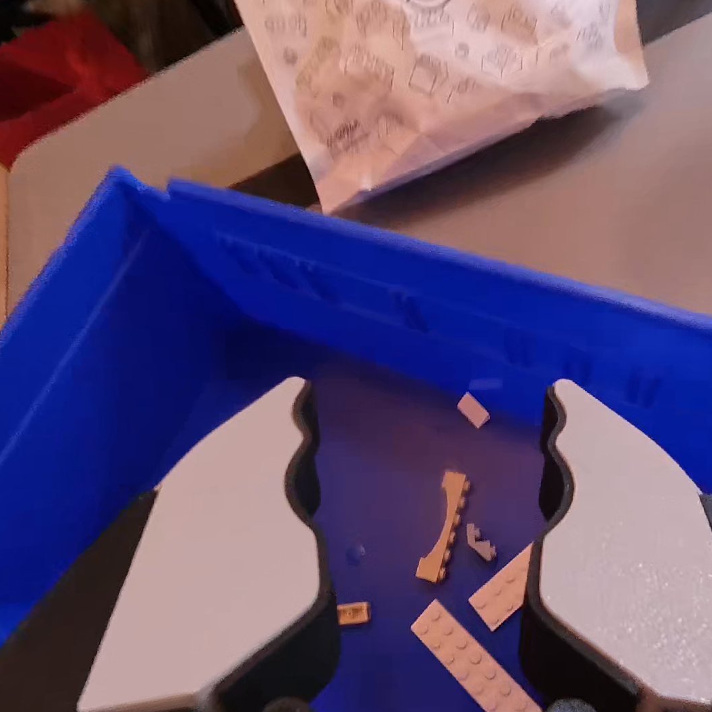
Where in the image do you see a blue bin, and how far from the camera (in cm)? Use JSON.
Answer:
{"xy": [62, 406], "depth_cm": 27.2}

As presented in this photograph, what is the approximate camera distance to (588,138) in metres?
0.30

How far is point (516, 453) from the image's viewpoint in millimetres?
239

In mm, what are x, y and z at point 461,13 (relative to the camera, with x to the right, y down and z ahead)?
(57, -168, 292)

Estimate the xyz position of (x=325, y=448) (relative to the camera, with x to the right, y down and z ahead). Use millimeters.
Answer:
(-13, 49, 281)

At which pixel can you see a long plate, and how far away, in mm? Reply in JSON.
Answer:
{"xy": [475, 663], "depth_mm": 204}

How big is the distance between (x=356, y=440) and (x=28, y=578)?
16.9cm

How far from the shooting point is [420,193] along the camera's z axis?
0.33 meters

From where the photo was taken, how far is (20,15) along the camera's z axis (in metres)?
2.11

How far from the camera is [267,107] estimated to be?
42.0 centimetres

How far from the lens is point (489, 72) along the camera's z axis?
28.6cm

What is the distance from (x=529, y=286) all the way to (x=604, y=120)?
0.19 m

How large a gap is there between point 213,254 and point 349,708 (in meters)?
0.22

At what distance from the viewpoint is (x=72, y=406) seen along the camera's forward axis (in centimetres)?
27.6

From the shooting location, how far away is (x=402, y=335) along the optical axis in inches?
9.63
